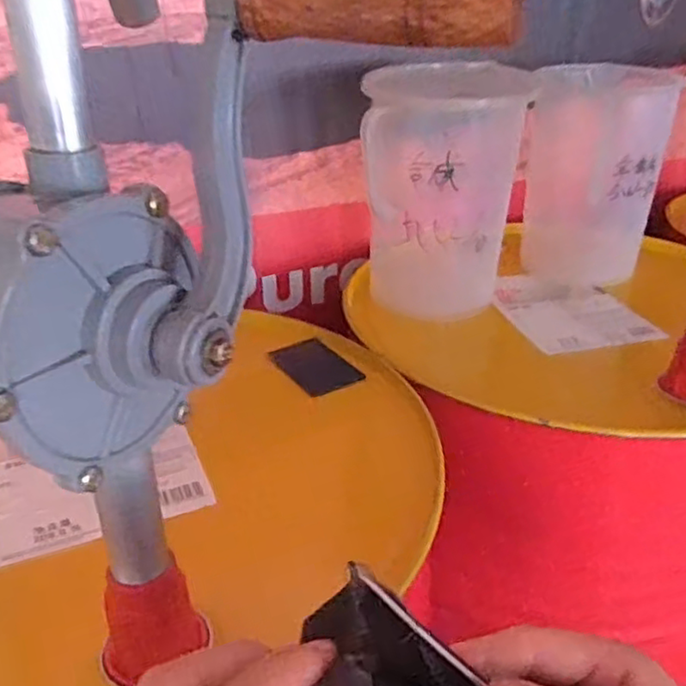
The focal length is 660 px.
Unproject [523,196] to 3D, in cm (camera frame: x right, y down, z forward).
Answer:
(26.8, -21.6, 97.7)

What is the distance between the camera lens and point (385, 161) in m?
0.73

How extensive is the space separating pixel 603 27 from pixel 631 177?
1.252ft

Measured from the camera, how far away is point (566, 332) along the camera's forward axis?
2.640 feet

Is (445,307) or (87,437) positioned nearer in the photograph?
(87,437)

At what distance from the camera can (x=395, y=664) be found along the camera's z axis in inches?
9.26

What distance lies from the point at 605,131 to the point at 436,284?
0.28m

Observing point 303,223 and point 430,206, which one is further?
point 303,223

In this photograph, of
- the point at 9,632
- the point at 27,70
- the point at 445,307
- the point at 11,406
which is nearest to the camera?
the point at 11,406

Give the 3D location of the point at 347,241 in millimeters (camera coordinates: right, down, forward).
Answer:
(8, -150, 995)

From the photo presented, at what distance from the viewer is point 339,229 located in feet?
3.23

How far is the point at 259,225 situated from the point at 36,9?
69.3 centimetres

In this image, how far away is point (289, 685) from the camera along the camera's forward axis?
20.6 cm

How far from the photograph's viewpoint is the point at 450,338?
0.90 metres

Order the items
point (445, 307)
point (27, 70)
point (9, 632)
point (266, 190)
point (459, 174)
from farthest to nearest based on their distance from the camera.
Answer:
point (266, 190), point (445, 307), point (459, 174), point (9, 632), point (27, 70)

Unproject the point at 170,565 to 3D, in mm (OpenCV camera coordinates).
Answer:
(-98, 126, 373)

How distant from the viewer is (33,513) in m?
0.52

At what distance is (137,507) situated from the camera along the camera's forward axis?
346 mm

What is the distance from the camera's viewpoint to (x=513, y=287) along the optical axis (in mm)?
905

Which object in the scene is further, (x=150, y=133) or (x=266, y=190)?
(x=266, y=190)

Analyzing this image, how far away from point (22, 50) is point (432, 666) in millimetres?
271

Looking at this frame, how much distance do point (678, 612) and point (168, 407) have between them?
0.84 metres

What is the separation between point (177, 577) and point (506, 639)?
0.660 feet
